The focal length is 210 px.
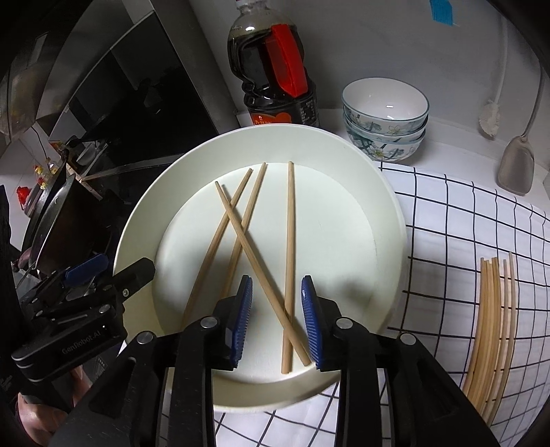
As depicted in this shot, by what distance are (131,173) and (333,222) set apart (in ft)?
1.74

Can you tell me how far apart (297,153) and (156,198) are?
19.1cm

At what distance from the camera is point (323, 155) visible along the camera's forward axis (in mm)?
224

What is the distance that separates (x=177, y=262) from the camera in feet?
0.78

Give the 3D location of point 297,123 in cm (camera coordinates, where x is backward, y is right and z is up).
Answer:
(-24.7, 2.8, 14.4)

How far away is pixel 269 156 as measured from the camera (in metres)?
0.27

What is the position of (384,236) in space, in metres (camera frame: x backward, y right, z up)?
(-0.166, 0.093, -0.002)

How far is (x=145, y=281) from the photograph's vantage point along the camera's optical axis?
133 mm

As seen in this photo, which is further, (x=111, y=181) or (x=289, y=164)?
(x=111, y=181)

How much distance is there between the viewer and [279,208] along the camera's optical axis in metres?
0.24

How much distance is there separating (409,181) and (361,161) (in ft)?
0.32

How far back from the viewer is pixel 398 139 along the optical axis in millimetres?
199

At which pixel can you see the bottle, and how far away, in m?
(275,69), 0.195 m

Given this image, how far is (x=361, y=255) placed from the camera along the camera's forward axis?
0.19 m

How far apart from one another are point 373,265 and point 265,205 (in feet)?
0.45

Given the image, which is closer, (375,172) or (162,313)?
(375,172)

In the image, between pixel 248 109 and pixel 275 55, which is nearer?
pixel 275 55

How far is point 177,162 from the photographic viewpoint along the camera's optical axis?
9.66 inches
